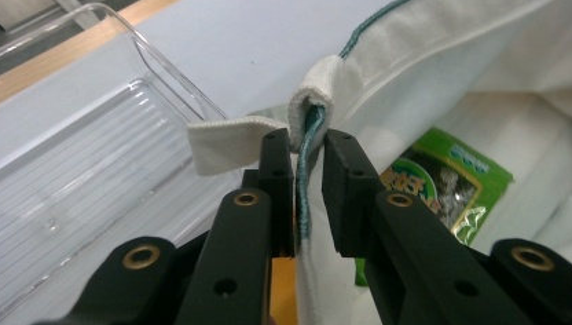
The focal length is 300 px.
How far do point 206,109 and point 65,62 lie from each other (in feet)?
0.612

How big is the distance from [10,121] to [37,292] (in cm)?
15.8

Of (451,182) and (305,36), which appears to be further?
(305,36)

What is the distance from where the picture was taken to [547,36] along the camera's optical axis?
0.218 m

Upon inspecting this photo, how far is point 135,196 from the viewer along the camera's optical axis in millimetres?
230

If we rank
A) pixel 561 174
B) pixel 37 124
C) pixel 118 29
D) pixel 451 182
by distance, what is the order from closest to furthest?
pixel 451 182 → pixel 561 174 → pixel 37 124 → pixel 118 29

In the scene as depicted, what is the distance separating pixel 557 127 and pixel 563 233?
0.306 ft

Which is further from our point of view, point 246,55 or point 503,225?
point 246,55

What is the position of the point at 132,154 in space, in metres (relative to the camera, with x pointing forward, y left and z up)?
(0.246, 0.127, 0.006)

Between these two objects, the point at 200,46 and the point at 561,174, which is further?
the point at 200,46

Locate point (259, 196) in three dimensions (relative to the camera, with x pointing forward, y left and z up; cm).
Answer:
(7.8, 0.7, -0.9)

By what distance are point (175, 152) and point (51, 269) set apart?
11.7cm

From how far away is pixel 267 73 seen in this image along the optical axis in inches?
11.21

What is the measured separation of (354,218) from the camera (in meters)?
0.084

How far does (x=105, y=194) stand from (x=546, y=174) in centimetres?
34.8

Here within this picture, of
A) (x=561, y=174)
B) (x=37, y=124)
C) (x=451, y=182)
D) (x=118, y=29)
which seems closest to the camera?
(x=451, y=182)

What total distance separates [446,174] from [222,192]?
6.57 inches

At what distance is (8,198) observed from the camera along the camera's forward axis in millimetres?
229

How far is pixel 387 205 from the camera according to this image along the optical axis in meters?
0.074

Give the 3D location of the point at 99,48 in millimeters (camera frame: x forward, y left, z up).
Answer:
(302, 190, 116)

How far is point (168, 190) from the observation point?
0.232 meters

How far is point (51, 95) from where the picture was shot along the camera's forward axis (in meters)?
0.274

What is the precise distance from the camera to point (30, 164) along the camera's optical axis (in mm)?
242
